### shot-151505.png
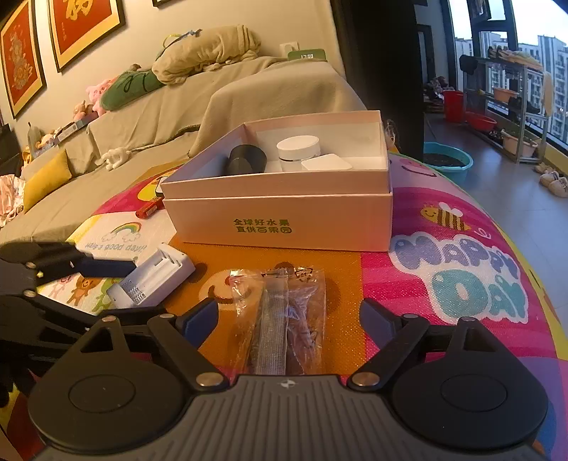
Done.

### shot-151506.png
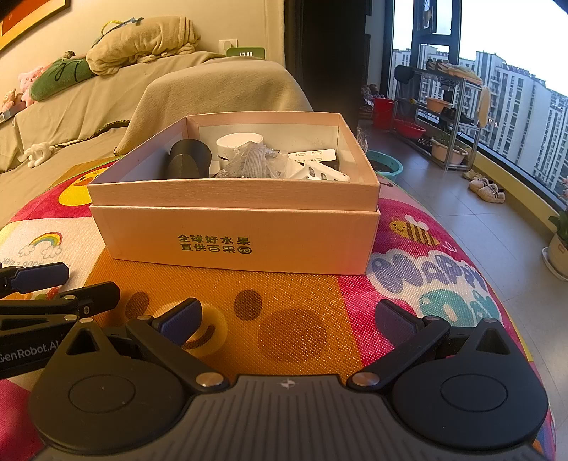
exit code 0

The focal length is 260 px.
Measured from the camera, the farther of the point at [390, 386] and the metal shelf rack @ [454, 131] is the metal shelf rack @ [454, 131].
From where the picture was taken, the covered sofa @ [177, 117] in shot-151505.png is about 41 inches away.
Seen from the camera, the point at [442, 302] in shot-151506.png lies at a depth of 6 inches.
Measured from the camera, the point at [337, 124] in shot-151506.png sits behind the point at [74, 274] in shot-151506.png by 5 inches.
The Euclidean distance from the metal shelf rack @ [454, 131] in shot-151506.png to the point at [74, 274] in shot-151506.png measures 83 inches.
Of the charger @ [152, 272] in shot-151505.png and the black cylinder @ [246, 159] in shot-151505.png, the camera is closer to the charger.
